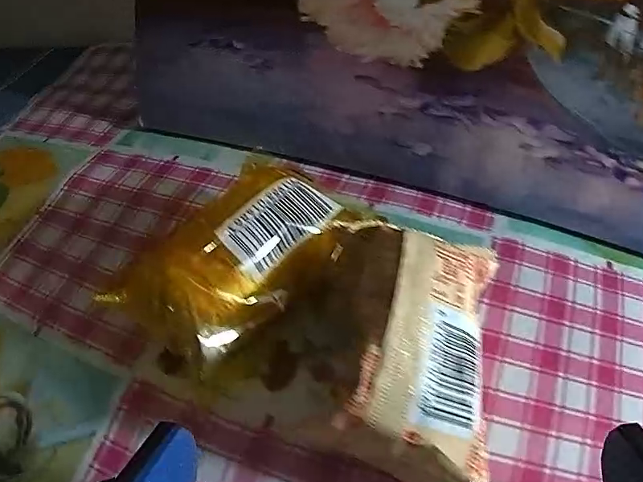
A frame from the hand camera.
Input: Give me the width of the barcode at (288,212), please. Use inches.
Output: 0.9 inches
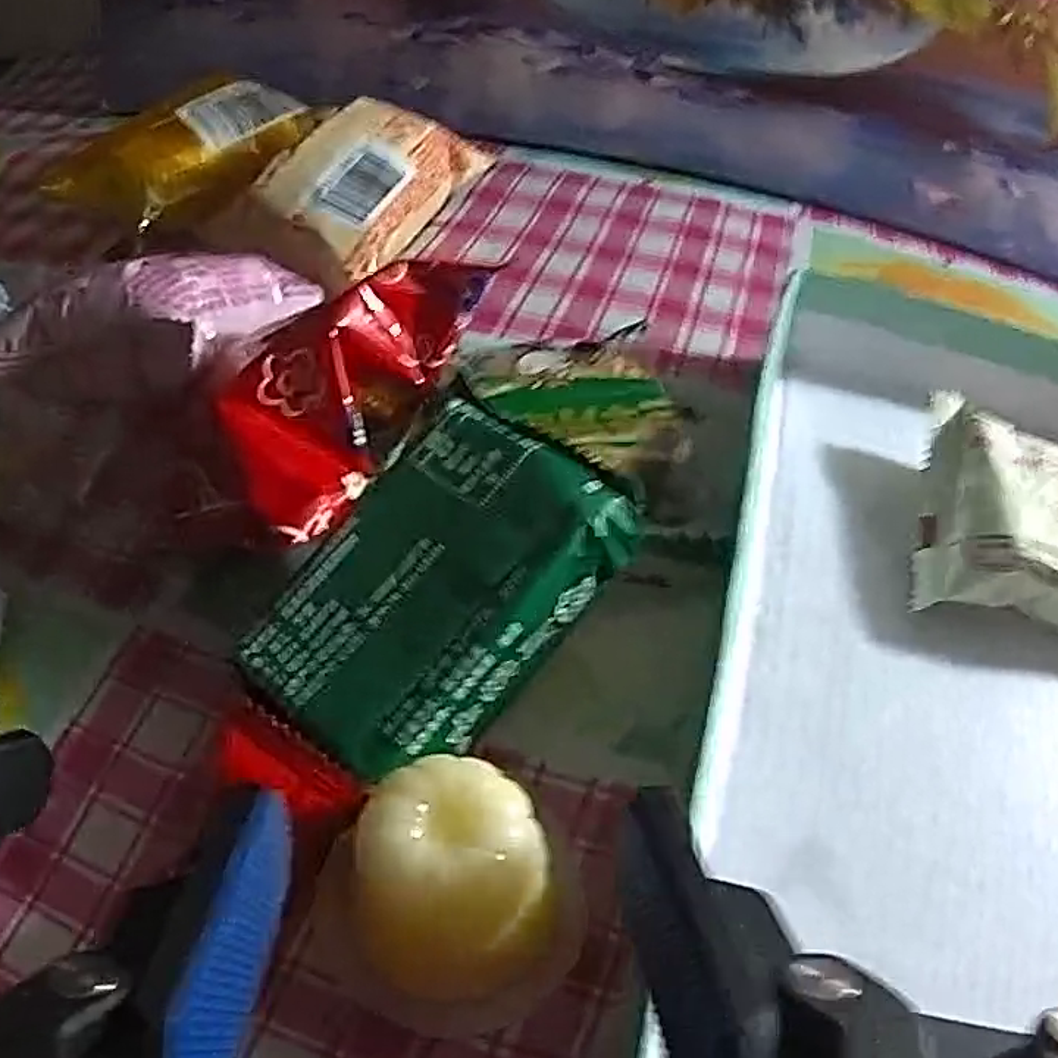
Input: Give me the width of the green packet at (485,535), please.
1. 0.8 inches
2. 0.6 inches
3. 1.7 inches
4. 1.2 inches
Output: 3.
